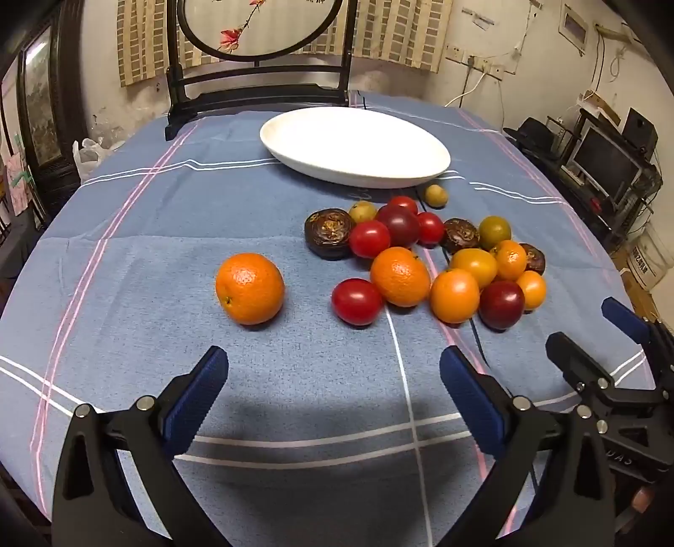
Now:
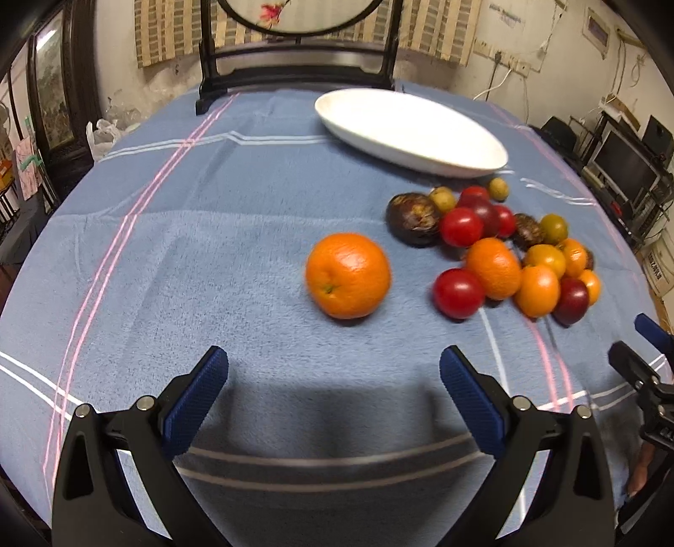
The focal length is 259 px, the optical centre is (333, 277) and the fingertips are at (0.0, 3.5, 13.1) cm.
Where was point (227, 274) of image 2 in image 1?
[168, 289]
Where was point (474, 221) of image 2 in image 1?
[380, 232]
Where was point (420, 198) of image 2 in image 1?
[334, 214]
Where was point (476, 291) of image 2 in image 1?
[372, 299]
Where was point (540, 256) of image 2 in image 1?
[465, 260]
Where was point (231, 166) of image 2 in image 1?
[184, 193]
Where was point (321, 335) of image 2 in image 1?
[231, 338]
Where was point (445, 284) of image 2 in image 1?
[339, 293]
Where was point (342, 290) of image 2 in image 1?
[234, 301]
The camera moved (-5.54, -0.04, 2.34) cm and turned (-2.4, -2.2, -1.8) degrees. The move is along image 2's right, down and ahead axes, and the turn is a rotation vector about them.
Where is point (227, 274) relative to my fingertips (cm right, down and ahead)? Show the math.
Same point in image 1: (168, 289)
Lens distortion: too large to triangulate
Depth by eye: about 15.7 cm
Right of the camera: about -6.8 cm
Down from the camera: about -0.2 cm
Offset = (right, down, depth) - fingertips = (-6.8, -0.2, 15.7) - (0.0, 3.5, 13.1) = (-6.8, -3.7, 2.6) cm
Would closing now pinch that exact spot? no
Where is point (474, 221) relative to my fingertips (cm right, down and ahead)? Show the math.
Same point in image 1: (380, 232)
Lens distortion: too large to triangulate
Depth by eye: about 15.6 cm
Right of the camera: about 9.7 cm
Down from the camera: about -3.8 cm
Offset = (right, down, depth) - fingertips = (9.7, -3.8, 15.6) - (0.0, 3.5, 13.1) = (9.7, -7.3, 2.5) cm
Would closing now pinch that exact spot? no
